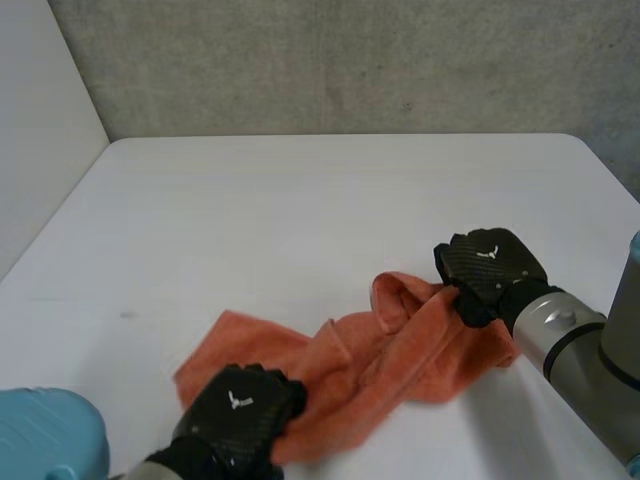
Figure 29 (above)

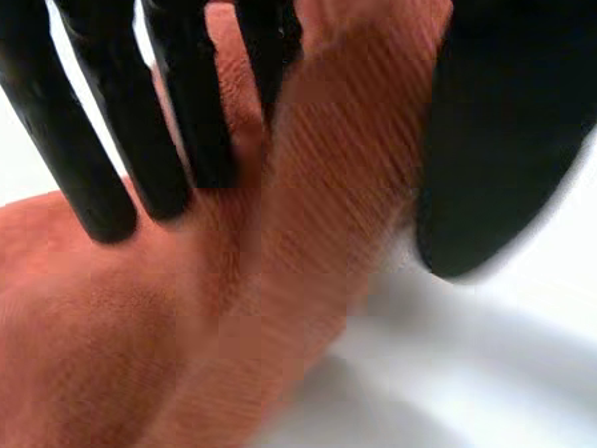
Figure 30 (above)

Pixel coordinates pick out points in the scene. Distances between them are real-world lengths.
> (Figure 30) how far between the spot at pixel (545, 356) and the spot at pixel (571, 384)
Estimated: 0.013 m.
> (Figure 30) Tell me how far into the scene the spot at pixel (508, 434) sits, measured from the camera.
0.184 m from the camera.
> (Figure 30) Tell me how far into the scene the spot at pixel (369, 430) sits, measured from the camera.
Approximately 0.188 m.
